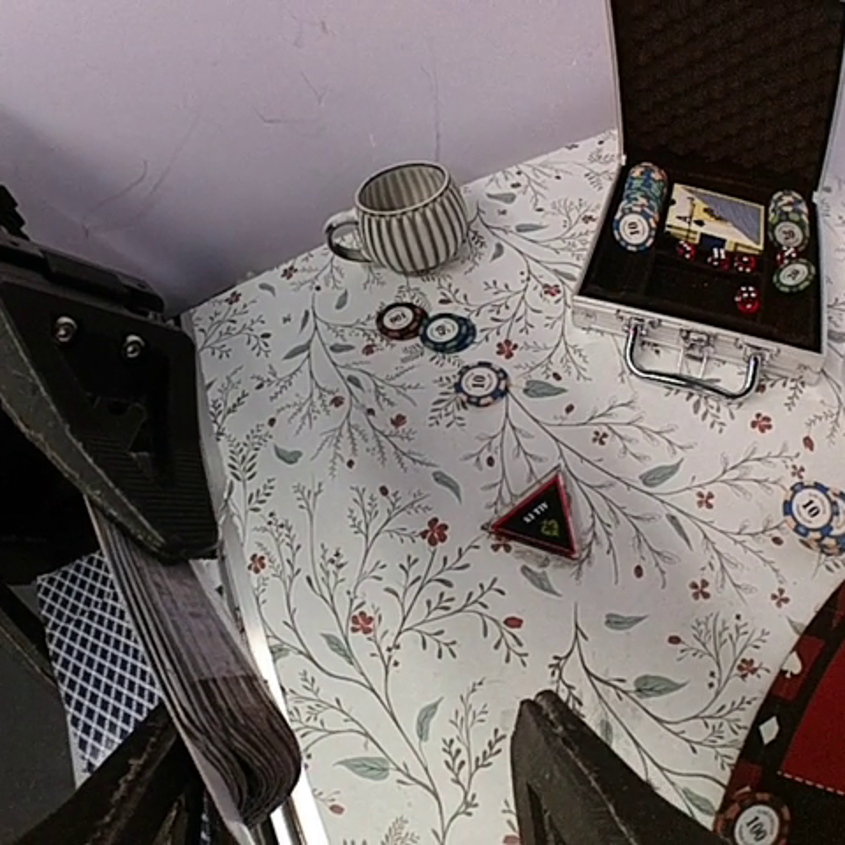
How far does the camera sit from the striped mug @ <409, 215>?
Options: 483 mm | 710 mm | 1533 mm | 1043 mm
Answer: 483 mm
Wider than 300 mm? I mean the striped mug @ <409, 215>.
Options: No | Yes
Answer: No
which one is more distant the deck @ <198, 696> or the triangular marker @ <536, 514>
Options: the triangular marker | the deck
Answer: the triangular marker
